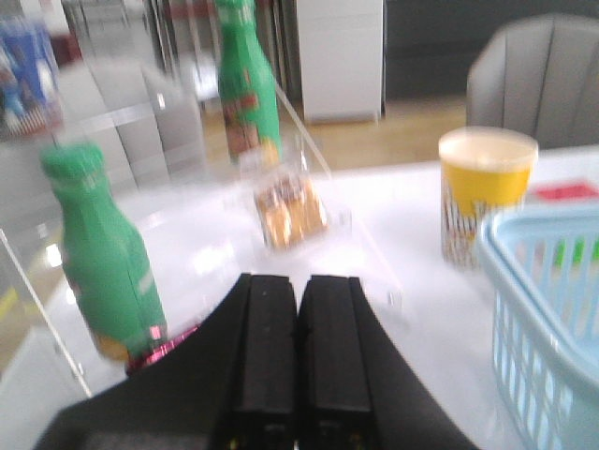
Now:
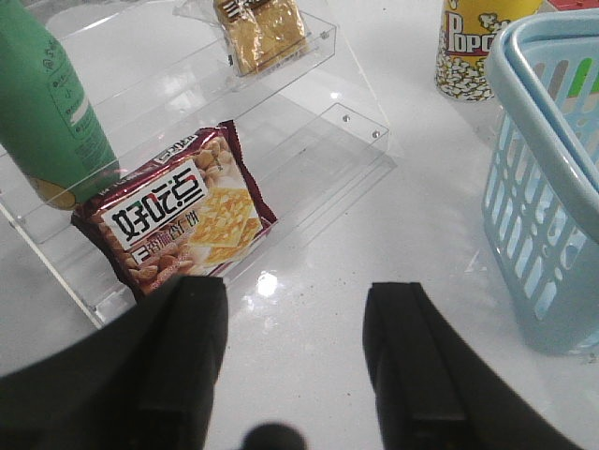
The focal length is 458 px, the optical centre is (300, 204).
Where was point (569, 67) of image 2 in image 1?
[547, 248]
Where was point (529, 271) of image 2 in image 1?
[538, 433]
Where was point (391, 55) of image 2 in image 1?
[402, 230]
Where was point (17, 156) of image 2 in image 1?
[90, 317]
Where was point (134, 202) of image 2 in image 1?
hidden
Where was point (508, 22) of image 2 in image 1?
[496, 206]
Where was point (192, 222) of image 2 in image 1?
hidden
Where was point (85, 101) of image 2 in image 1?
[150, 275]
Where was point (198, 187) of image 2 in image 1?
hidden
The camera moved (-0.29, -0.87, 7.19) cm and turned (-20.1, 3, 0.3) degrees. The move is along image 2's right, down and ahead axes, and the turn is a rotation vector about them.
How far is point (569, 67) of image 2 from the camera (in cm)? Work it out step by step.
Same point in image 1: (547, 248)
Lens distortion: small
With the camera's turn undone = (547, 248) rotated by (20.1, -3, -0.3) degrees = (523, 84)
Shift in x = 523 - 569 = -46 px
Pixels from centre = 523 - 300 = 223 px
Depth = (focal length × move right - pixels from centre × move ahead) / shift = (458 × (-0.29) - 223 × 7.19) / (-46) = (-132.82 - 1603.37) / (-46) = -1736.19 / (-46) = 37.7 cm
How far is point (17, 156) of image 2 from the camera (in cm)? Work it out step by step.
Same point in image 1: (90, 317)
Lens distortion: small
With the camera's turn undone = (90, 317) rotated by (20.1, -3, -0.3) degrees = (66, 156)
Shift in x = 66 - 17 = 49 px
Pixels from centre = 66 - 300 = -234 px
Depth = (focal length × move right - pixels from centre × move ahead) / shift = (458 × (-0.29) - (-234) × 7.19) / 49 = (-132.82 - (-1682.46)) / 49 = 1549.64 / 49 = 31.6 cm
